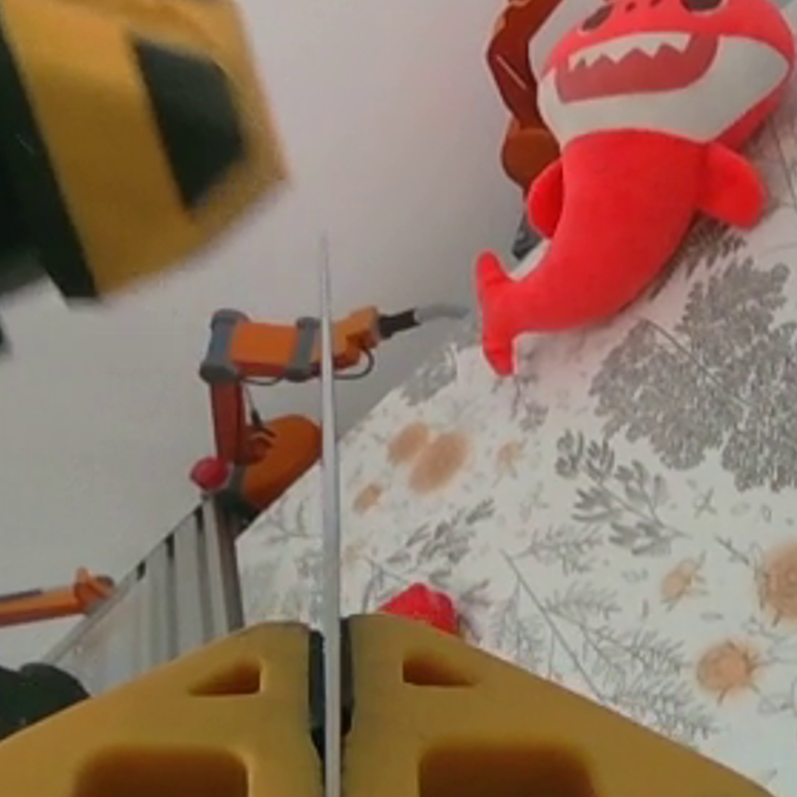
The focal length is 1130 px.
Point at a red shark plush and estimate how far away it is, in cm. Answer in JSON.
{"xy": [669, 78], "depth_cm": 54.5}
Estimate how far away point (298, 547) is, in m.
0.652
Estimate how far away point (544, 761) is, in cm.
7.0
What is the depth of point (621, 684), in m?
0.407
